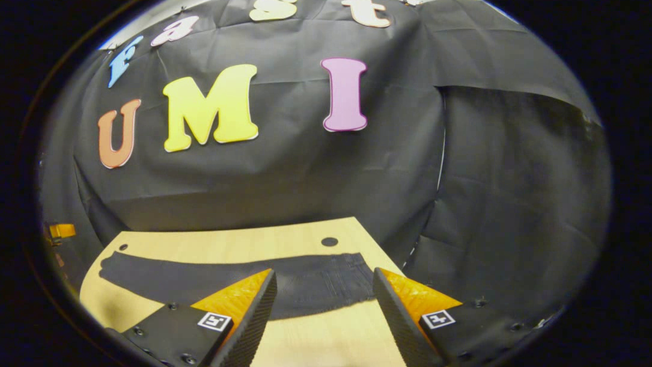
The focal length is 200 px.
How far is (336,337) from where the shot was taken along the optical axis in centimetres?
24.8

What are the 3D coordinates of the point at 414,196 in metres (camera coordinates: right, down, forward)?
(0.385, 0.059, 0.765)

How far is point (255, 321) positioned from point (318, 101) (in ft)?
2.09

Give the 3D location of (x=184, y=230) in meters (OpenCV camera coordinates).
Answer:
(-0.578, 0.208, 0.601)

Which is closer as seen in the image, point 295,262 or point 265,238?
point 295,262

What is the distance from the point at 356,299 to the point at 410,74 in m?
0.89

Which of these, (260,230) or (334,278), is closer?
(334,278)

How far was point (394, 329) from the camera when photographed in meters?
0.07

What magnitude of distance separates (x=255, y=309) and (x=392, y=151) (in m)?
0.73

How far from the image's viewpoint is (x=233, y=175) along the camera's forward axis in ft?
1.90

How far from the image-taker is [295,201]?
0.68 meters

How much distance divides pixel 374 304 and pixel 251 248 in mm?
409

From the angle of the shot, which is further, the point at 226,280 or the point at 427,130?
the point at 427,130

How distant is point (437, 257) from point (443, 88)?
89.8cm

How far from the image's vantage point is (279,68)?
20.33 inches

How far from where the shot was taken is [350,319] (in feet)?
0.96

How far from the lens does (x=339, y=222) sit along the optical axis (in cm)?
72.1

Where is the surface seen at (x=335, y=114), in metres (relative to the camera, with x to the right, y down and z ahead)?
(0.031, -0.261, 0.602)

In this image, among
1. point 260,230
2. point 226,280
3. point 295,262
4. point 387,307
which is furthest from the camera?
point 260,230

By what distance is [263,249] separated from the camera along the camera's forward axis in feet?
1.76

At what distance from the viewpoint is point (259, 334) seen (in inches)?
2.93

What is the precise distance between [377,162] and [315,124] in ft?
0.92

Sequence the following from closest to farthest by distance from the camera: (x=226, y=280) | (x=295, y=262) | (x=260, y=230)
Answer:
(x=226, y=280), (x=295, y=262), (x=260, y=230)
